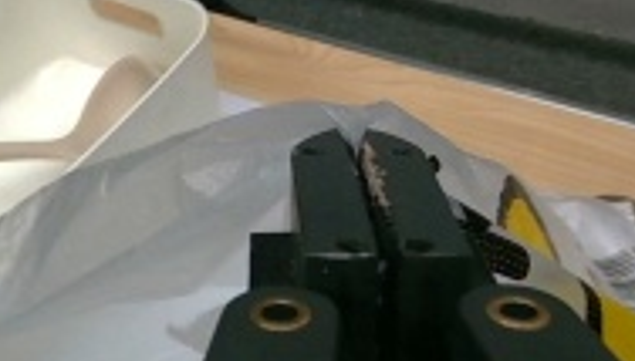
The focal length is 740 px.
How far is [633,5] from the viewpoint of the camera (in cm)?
150.7

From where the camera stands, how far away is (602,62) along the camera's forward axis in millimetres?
1410

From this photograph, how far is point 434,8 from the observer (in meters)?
1.58

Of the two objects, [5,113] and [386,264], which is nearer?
[386,264]

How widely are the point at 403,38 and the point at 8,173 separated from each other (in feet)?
3.76

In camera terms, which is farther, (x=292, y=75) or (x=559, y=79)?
(x=559, y=79)

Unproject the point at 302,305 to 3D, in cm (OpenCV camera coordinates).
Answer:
(-0.2, 1.2, 7.3)

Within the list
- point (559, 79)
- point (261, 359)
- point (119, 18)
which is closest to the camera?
point (261, 359)

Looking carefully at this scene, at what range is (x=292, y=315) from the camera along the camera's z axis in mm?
73

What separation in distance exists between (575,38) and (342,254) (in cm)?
150.0

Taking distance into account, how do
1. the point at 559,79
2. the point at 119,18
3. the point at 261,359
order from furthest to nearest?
the point at 559,79 → the point at 119,18 → the point at 261,359

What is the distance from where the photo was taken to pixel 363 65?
21.93 inches

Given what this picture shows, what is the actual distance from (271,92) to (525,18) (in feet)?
3.65

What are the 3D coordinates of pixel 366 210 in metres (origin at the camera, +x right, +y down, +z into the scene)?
(0.006, 0.004, 0.090)

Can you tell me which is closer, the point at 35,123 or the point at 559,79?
the point at 35,123

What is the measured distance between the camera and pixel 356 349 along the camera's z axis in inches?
3.20

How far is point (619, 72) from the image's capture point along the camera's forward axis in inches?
54.59

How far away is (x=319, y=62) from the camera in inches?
22.19

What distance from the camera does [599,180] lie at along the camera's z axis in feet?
1.52

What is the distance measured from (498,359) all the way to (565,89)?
1.39 meters

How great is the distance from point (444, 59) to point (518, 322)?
4.731ft

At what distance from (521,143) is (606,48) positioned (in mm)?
1058

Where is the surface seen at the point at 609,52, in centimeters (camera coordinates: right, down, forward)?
(56.0, -24.8, 142.6)
